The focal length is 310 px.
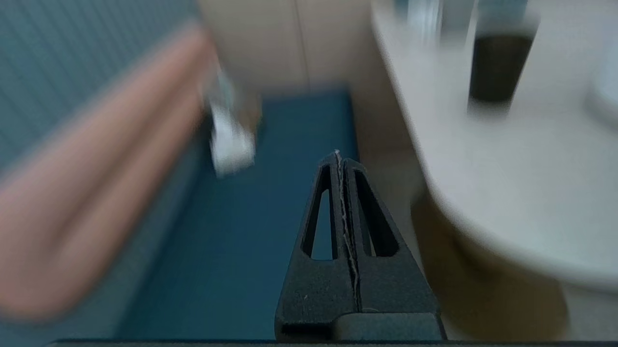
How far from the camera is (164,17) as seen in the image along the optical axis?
908 mm

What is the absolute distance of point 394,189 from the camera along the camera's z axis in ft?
4.895

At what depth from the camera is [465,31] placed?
0.748m

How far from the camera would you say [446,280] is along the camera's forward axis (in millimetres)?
1072

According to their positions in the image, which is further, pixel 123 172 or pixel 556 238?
pixel 123 172

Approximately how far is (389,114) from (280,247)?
103.7cm

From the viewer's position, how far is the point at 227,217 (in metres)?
0.795

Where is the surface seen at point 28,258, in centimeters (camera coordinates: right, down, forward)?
(-40.0, 11.4, 44.5)

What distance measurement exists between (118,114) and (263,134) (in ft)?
1.662

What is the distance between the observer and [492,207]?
34.2 cm

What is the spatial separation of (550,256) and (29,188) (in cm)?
67.0

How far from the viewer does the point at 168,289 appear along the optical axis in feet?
2.137

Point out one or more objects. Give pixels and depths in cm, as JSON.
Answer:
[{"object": "cup", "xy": [499, 67], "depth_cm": 44.1}]

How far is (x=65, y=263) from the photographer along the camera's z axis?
48.8 cm

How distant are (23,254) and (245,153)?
598 mm

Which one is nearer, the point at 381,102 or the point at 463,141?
the point at 463,141

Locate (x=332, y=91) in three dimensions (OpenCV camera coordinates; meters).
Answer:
(0.095, -0.357, 1.300)

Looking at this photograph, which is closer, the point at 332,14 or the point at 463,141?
the point at 463,141
